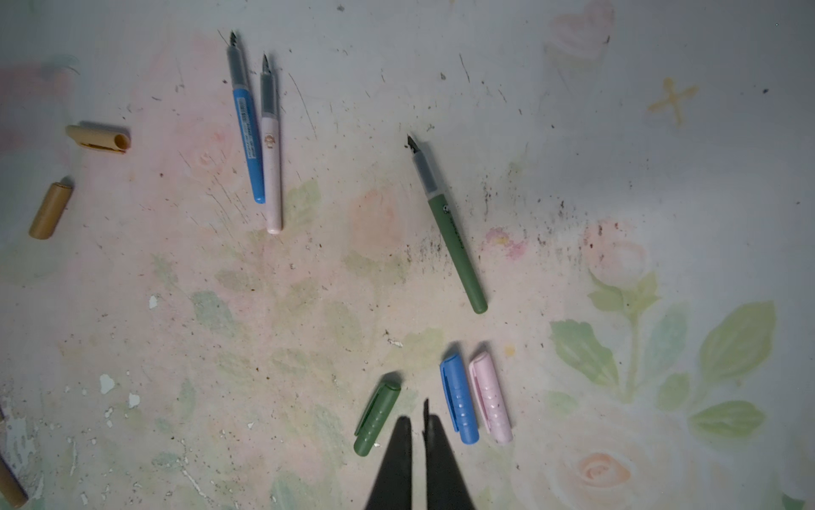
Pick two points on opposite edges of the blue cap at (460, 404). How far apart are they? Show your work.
Real span: about 6.1 cm
Opposite edges: (449, 356), (469, 444)
Apparent span = sqrt((469 - 449)^2 + (444 - 356)^2) = 90 px
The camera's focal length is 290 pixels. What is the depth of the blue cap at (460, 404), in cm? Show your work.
Depth = focal length * real span / apparent span = 290 * 6.1 / 90 = 19.7 cm
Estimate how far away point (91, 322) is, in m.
0.28
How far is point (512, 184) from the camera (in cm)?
19.2
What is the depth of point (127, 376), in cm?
27.3
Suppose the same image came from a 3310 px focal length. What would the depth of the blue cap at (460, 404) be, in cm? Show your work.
Depth = focal length * real span / apparent span = 3310 * 6.1 / 90 = 224.3 cm
